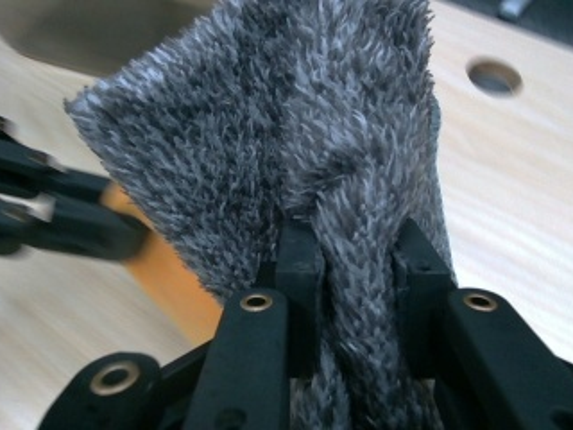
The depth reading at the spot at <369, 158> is 8.5 centimeters.
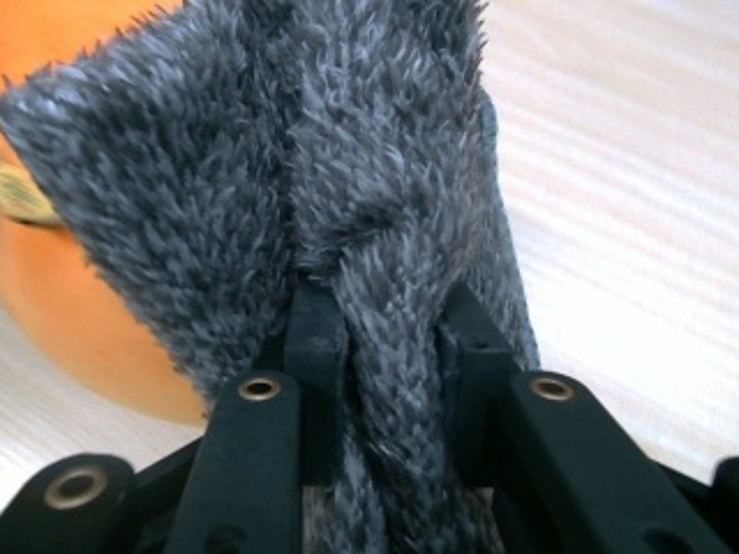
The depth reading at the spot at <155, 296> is 7.9 centimeters.
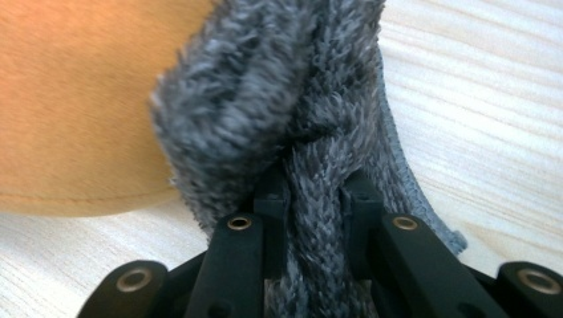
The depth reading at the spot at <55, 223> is 13.0 centimeters.
